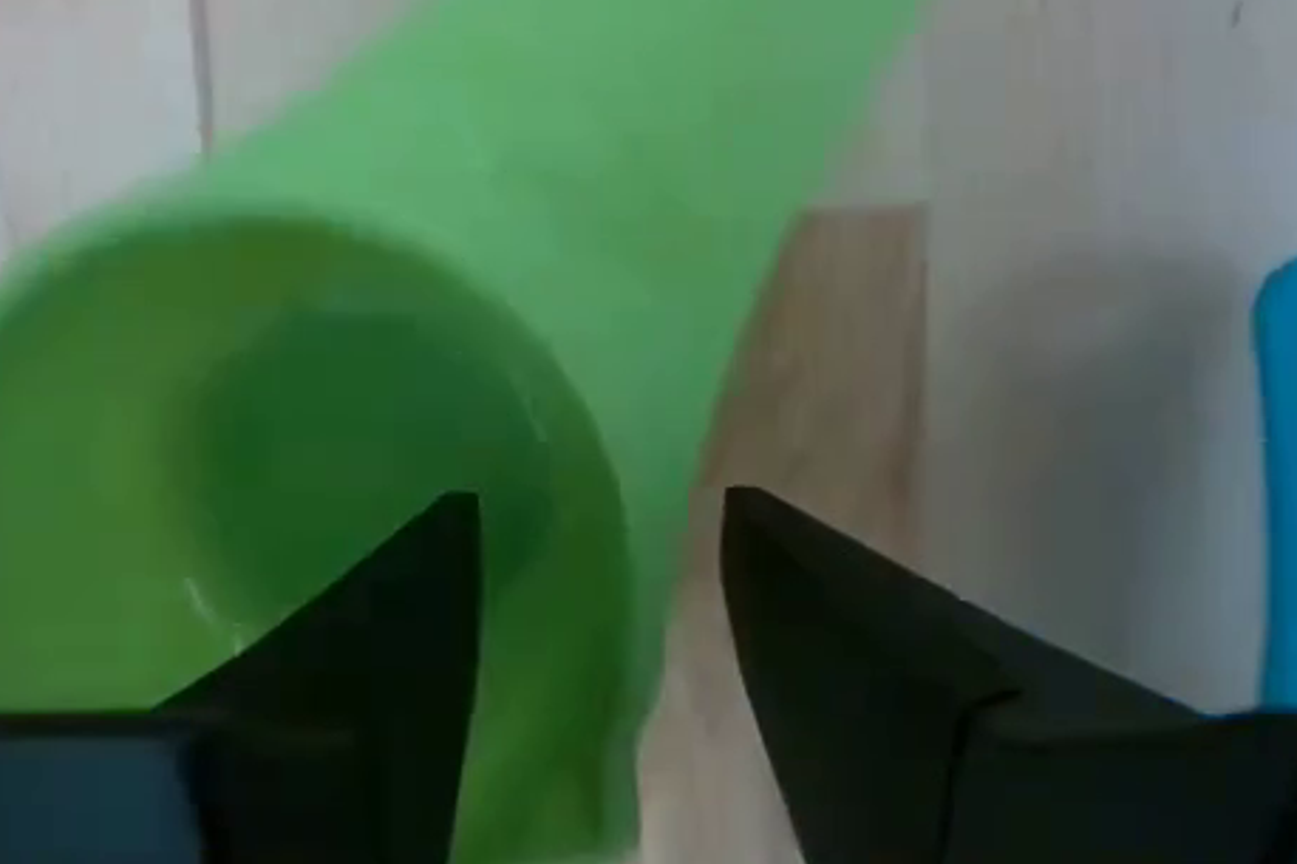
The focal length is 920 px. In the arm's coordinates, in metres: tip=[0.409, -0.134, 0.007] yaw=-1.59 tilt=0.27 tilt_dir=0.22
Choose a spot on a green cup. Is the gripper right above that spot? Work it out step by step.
Green cup: pixel (267, 463)
Going straight down, the gripper lands at: (599, 522)
Gap right in the image ≈ -0.042 m
Gap up in the image ≈ 0.007 m
Image right, in the arm's axes = (cos(yaw), sin(yaw)) = (cos(-1.59), sin(-1.59)) = (-0.019, -1.000)
Image up, in the arm's axes = (-sin(yaw), cos(yaw)) = (1.000, -0.019)
Move = gap right · image right + gap up · image up = -0.042 · (-0.019, -1.000) + 0.007 · (1.000, -0.019) = (0.008, 0.042) m
New position = tip + move = (0.409, -0.134) + (0.008, 0.042) = (0.417, -0.092) m
Length of the move = √(0.008² + 0.042²) = 0.043 m
Lined up (within 0.02 m)? 0.043 ≥ 0.02, so no
